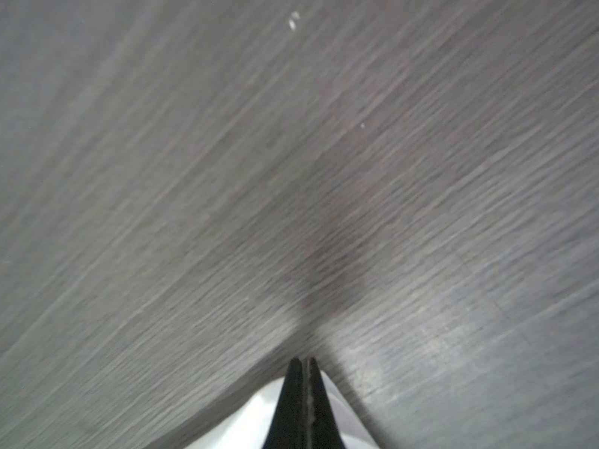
Question: Distance from camera to the point at x=414, y=431 minus distance to the point at x=545, y=84: what is it? No need to be exact.
Answer: 0.03 m

Question: How much distance separates the camera from the point at x=260, y=366? No need to be exact.
Answer: 0.12 m

Question: Can you tell how far the point at x=49, y=174 is from the camera? No need to be exact.
Answer: 0.12 m

